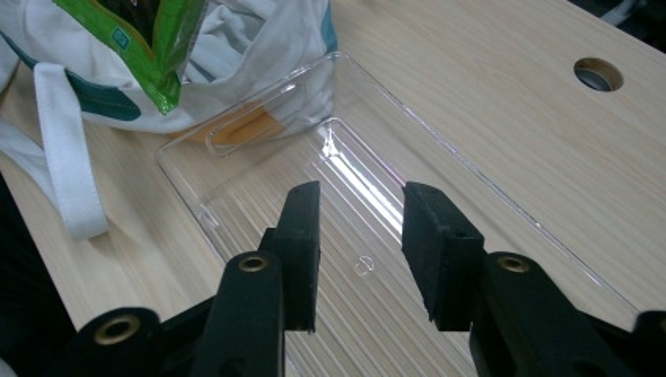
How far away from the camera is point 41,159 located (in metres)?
0.303

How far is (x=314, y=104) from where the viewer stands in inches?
12.09

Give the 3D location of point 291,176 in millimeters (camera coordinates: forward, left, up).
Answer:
(298, 36, 10)

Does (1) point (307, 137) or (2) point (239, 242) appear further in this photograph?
(1) point (307, 137)

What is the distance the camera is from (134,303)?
0.818ft

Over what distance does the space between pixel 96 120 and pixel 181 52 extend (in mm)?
163

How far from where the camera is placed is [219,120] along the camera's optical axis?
0.250 metres

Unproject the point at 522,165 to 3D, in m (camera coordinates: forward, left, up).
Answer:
(0.306, -0.171, 0.020)

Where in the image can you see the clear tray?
(259, 142)

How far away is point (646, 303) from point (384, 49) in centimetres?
31.9

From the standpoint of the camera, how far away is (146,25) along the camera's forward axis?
0.166 m

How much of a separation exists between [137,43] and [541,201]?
0.314 metres

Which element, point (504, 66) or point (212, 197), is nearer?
point (212, 197)

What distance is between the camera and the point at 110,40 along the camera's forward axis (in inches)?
7.31

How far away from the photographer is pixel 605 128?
0.326 meters

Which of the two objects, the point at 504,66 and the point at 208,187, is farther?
the point at 504,66

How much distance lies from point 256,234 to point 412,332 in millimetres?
138

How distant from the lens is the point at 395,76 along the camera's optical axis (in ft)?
1.158
